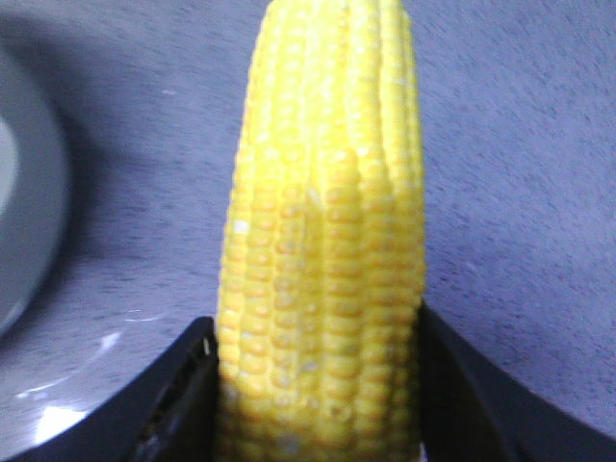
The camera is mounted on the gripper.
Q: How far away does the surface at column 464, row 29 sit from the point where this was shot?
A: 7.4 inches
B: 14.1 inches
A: B
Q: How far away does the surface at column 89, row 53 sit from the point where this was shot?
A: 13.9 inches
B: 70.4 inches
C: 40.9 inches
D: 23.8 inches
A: A
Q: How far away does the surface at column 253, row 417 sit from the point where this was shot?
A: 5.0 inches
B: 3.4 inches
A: B
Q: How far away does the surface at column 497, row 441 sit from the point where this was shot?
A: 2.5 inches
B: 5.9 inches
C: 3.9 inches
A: A
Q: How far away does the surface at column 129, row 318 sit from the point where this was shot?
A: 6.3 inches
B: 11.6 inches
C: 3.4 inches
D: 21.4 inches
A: B
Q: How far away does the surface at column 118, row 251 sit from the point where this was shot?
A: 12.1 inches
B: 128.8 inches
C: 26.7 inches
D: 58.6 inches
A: A
